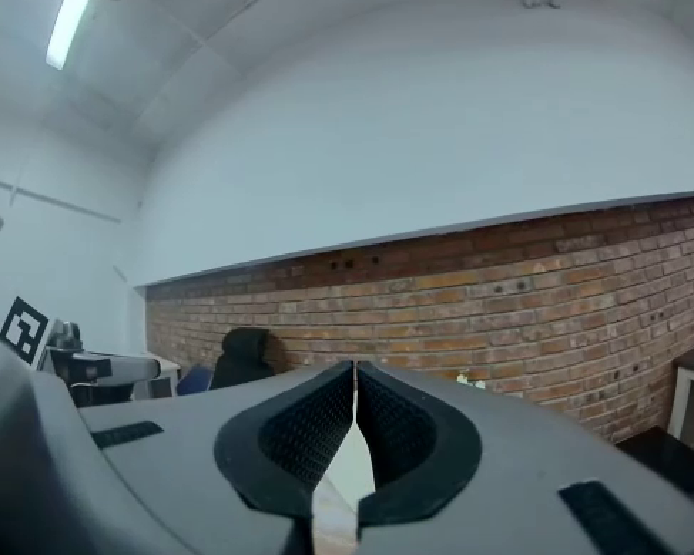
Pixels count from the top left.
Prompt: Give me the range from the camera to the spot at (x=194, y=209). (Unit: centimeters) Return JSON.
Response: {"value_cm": 126.4}

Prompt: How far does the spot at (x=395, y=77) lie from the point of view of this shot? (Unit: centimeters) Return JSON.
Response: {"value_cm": 74.8}

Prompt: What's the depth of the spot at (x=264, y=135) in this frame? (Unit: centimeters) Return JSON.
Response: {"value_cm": 104.4}

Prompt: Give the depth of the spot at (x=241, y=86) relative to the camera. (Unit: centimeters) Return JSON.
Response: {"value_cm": 126.5}

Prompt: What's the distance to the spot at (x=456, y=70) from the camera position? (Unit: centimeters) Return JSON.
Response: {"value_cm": 63.2}

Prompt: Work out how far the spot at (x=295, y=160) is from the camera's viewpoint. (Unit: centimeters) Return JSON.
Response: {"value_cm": 92.2}

